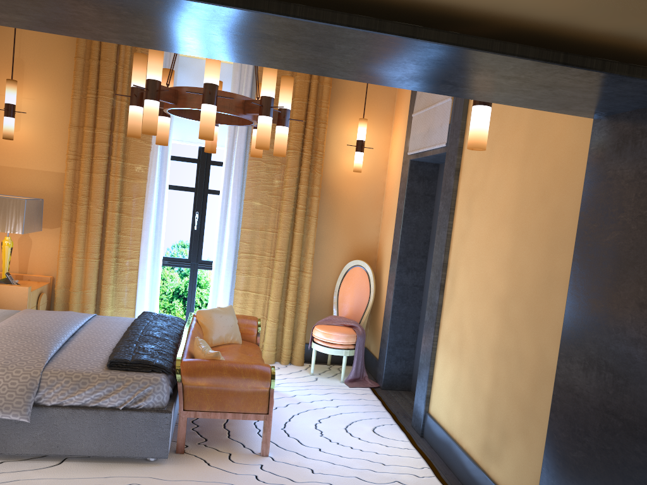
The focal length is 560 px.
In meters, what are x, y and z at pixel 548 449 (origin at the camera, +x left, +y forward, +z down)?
(-0.95, 2.36, 0.82)

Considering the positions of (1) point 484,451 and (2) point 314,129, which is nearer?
(1) point 484,451

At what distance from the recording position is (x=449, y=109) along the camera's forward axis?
14.0ft

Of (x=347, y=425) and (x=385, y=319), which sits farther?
(x=385, y=319)

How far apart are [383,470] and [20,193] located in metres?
4.18

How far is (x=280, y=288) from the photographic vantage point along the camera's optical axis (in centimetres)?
561

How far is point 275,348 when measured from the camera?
18.6 feet

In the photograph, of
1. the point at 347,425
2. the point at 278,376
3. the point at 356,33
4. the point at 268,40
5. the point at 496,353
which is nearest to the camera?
the point at 356,33

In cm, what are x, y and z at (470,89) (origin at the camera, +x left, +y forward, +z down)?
(-53, 201, -59)

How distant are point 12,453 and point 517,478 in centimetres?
279

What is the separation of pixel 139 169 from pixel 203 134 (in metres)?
2.36

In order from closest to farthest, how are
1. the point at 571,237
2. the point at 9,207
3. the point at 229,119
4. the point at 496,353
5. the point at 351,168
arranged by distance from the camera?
the point at 571,237
the point at 496,353
the point at 229,119
the point at 9,207
the point at 351,168

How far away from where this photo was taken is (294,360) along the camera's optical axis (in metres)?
5.73

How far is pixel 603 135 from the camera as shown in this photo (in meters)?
2.21

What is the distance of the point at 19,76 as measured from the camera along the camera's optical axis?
17.1 feet

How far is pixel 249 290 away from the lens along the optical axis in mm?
5658

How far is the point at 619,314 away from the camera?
6.64ft

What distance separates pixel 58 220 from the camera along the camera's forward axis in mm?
5397

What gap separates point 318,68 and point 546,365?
6.10ft

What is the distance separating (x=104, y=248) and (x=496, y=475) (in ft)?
13.1

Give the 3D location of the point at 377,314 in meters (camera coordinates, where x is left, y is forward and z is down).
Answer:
(-0.56, 5.78, 0.62)

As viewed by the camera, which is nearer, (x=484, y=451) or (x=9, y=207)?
(x=484, y=451)

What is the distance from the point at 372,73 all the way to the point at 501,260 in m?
1.80
